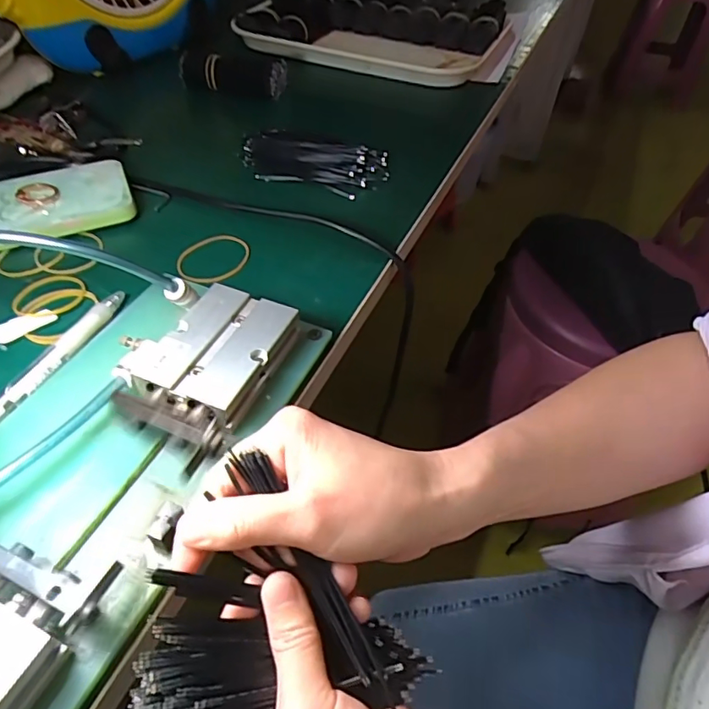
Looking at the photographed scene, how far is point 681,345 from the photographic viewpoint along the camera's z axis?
0.999ft

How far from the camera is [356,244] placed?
36.5 cm

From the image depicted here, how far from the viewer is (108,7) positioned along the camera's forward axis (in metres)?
0.521

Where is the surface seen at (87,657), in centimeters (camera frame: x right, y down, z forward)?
(-9.9, 11.2, 19.5)

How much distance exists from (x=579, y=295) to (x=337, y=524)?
0.581 m

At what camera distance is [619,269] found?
675 millimetres

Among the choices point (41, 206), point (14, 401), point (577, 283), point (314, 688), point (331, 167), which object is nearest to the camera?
point (314, 688)

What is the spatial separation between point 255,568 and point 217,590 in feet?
0.057

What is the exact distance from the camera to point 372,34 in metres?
0.642

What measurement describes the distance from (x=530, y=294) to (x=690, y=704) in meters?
0.491

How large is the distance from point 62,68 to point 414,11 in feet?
1.308

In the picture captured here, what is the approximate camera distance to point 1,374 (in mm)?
294

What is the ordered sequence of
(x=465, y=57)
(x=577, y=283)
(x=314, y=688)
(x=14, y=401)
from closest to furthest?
(x=314, y=688) → (x=14, y=401) → (x=465, y=57) → (x=577, y=283)

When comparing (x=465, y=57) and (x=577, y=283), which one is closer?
(x=465, y=57)

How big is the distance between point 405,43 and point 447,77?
0.129m

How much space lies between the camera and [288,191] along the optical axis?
41.8cm

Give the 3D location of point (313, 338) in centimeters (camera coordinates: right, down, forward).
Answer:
(-2.4, -0.9, 30.4)

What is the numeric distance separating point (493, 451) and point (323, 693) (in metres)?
0.114

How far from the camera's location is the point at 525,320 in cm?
71.2

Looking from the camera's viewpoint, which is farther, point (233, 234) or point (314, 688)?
point (233, 234)

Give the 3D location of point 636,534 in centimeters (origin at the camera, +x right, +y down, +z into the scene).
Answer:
(18.9, 12.1, 35.4)

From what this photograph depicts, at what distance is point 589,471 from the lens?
0.878ft

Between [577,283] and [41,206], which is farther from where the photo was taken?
[577,283]
